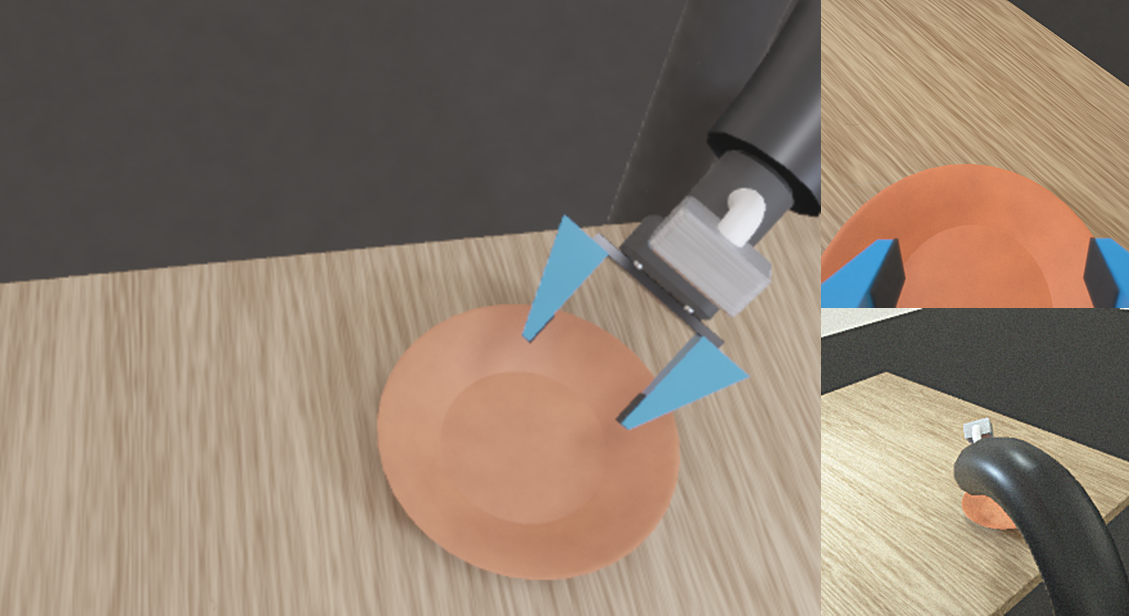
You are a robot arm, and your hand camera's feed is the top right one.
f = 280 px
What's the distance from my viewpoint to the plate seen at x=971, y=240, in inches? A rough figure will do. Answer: Approximately 8 inches.
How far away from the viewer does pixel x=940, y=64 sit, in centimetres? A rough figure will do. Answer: I'd say 30 centimetres.
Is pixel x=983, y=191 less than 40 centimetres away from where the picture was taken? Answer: Yes.
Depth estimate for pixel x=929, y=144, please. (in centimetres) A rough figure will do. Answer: That's 24 centimetres.
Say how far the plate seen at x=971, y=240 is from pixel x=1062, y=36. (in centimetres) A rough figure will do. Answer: My estimate is 224 centimetres.
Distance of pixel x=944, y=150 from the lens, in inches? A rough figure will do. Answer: The depth is 9 inches.
